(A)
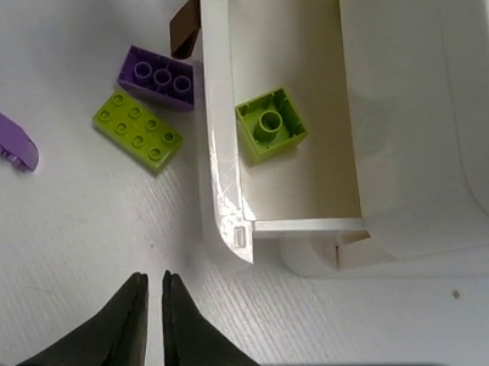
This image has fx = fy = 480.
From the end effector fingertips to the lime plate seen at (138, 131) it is 231 mm.
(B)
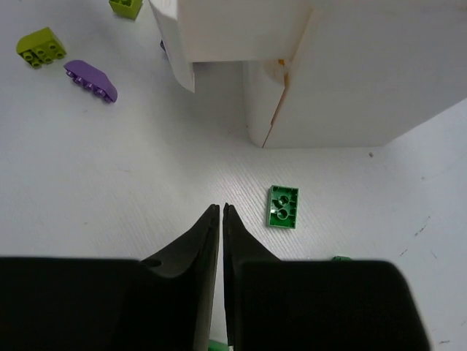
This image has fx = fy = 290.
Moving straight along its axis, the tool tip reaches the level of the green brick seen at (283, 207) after 108 mm.
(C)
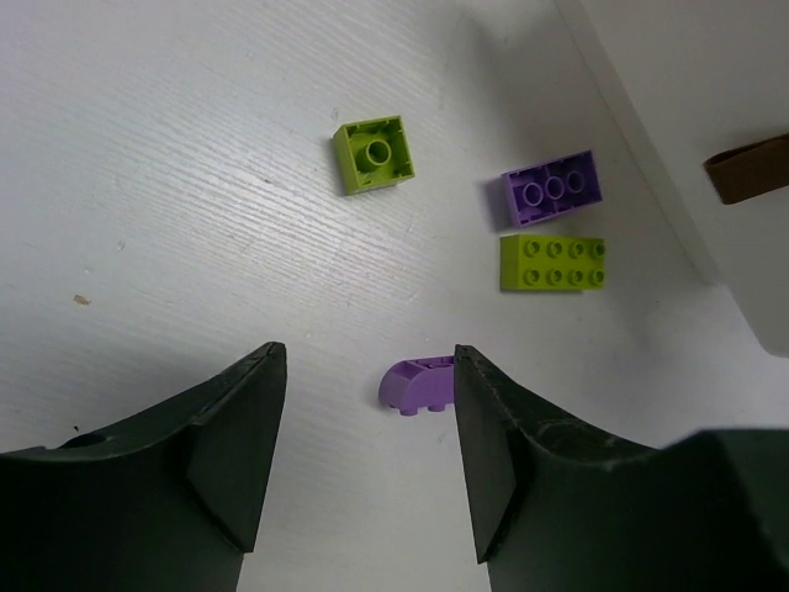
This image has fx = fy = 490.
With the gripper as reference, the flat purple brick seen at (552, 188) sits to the right.
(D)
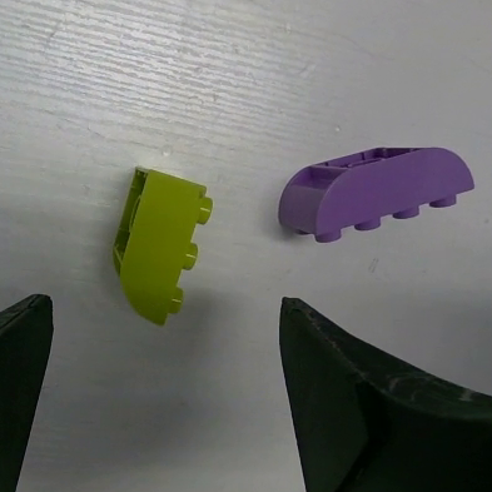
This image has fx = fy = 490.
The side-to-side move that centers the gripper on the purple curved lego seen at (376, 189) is 72 mm to the right.
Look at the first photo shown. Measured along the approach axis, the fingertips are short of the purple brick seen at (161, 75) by 245 mm.
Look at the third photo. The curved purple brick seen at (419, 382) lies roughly 100 mm from the fingertips.
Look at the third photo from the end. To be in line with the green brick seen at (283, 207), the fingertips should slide 64 mm to the right.
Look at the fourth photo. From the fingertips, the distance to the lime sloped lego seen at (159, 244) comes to 20 mm.
